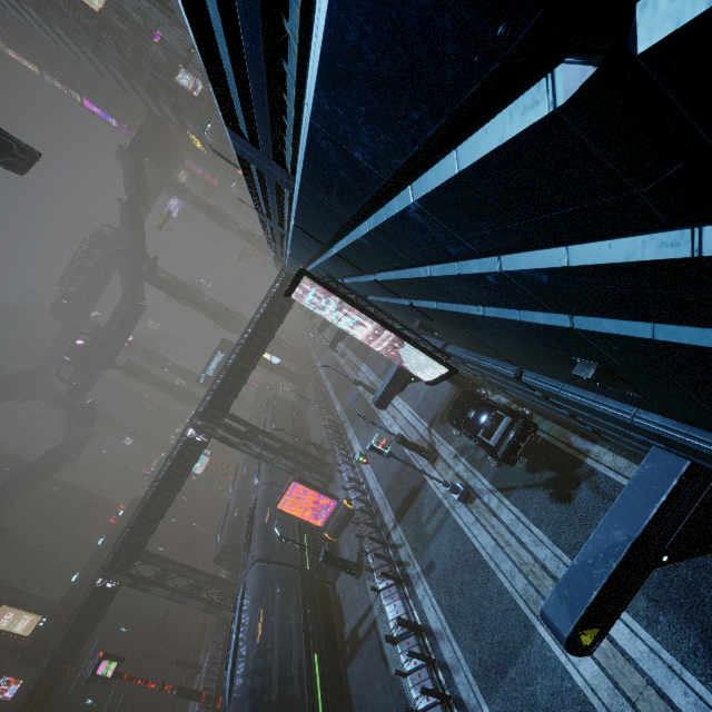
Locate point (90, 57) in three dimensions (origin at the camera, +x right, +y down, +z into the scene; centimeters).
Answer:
(-3116, -3508, 4181)

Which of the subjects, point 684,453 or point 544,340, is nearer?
point 544,340

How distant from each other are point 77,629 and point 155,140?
59844mm

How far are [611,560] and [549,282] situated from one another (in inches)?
215

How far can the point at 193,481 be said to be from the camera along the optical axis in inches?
2534

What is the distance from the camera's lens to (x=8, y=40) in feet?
198

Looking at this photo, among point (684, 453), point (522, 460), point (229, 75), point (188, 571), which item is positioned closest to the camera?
point (229, 75)

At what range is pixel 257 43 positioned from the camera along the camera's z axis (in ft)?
9.43

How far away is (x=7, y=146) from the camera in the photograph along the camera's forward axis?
16.9 m

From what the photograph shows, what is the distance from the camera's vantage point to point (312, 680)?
15383 mm

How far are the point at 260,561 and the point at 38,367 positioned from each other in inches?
2826

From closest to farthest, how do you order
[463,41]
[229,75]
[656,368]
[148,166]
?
[463,41], [656,368], [229,75], [148,166]

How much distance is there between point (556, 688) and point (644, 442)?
7996 mm

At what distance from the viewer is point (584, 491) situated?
1159 centimetres

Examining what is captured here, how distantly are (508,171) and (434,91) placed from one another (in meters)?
0.53

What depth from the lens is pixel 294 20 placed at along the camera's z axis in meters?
2.40

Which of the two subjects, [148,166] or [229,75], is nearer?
[229,75]

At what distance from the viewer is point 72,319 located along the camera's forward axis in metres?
67.4

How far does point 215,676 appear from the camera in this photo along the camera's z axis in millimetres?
29047

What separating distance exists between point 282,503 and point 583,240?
99.7 feet

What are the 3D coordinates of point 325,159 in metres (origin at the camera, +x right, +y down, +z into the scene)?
(-0.26, -1.66, 3.02)

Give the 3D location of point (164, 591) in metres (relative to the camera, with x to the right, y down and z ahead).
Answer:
(-15.14, 18.56, 28.08)

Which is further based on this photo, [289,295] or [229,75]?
[289,295]
